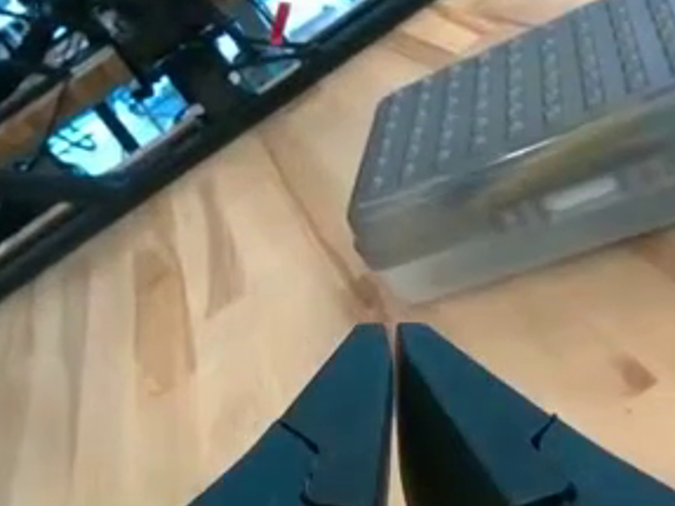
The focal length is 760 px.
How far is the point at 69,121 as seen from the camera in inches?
67.68

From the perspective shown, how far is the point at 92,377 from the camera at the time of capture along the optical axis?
51.5 centimetres

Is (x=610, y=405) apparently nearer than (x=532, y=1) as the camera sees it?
Yes

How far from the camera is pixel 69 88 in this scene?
1694mm

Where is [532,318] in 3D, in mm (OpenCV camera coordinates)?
(83, 28, 330)

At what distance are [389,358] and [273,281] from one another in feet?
1.287

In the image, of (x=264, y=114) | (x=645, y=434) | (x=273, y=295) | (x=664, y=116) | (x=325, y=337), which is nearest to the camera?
(x=645, y=434)

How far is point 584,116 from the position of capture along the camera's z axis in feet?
1.006

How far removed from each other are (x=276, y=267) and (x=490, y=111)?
0.194 metres

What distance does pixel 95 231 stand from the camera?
0.751m

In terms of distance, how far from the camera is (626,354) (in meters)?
0.288

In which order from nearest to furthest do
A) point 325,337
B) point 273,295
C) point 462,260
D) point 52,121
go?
point 462,260 < point 325,337 < point 273,295 < point 52,121

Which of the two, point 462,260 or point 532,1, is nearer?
point 462,260

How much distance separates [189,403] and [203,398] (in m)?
0.011

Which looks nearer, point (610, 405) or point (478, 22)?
point (610, 405)

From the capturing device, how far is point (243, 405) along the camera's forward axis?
15.84 inches

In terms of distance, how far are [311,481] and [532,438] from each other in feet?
0.072

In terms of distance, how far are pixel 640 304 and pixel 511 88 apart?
0.118m

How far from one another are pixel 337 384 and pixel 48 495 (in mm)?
406

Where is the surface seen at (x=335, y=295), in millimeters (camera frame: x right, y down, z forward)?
(-1, 24, 434)

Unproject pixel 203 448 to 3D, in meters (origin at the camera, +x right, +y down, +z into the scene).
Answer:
(-0.068, 0.099, 0.391)

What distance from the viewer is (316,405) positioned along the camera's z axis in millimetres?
79

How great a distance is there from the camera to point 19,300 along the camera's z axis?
72.1 cm
